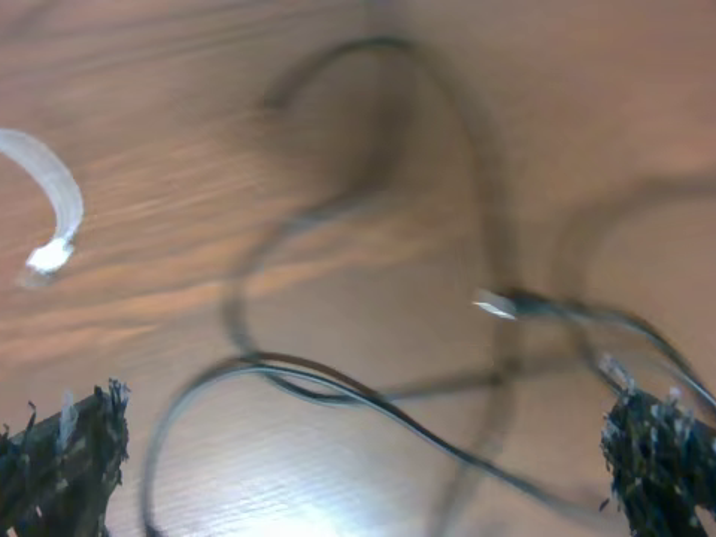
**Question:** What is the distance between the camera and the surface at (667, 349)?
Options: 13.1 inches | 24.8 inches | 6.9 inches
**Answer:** 13.1 inches

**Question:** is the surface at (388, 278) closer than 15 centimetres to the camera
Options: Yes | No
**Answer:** No

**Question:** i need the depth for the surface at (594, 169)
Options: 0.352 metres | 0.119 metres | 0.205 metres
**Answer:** 0.352 metres

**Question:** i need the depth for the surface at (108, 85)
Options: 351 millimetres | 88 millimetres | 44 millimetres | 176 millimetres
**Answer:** 351 millimetres

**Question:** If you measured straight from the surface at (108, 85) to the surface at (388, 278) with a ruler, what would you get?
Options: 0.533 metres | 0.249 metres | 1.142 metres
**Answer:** 0.249 metres

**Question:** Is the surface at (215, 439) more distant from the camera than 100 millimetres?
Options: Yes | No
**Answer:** Yes

